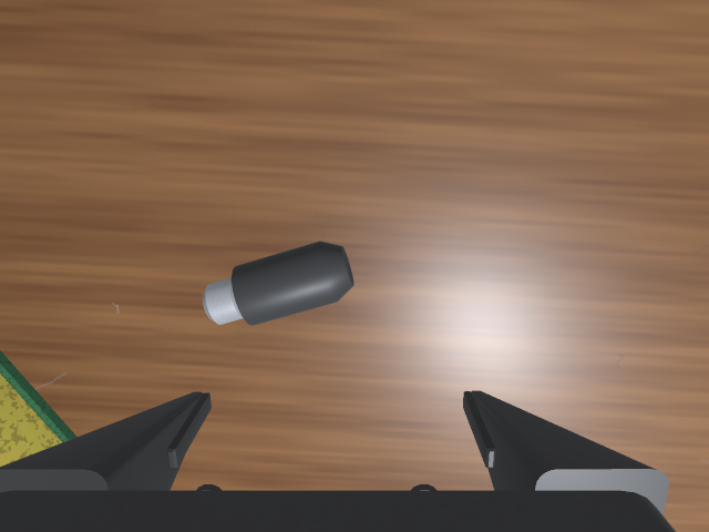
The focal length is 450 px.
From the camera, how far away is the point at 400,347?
18.1 cm

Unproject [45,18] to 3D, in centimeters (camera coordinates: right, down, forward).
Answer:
(-10.3, -8.2, 15.0)

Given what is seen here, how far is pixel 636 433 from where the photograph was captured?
0.191 m

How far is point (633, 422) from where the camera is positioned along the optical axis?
190 millimetres

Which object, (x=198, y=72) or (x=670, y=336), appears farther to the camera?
(x=670, y=336)

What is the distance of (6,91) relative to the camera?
156mm

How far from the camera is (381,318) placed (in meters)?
0.178

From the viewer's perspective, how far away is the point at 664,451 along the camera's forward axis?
19.3 centimetres

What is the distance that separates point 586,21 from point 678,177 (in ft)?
0.211

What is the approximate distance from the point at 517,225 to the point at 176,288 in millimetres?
132

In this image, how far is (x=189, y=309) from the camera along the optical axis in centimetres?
17.8

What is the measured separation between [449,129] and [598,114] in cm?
5.2

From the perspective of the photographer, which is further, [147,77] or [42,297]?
[42,297]

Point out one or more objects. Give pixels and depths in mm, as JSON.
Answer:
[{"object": "plug", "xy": [280, 285], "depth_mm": 151}]

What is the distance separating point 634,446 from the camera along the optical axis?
0.193 m

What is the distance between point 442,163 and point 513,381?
9.4 centimetres

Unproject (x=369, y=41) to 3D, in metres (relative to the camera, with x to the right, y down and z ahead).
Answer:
(0.005, -0.075, 0.150)
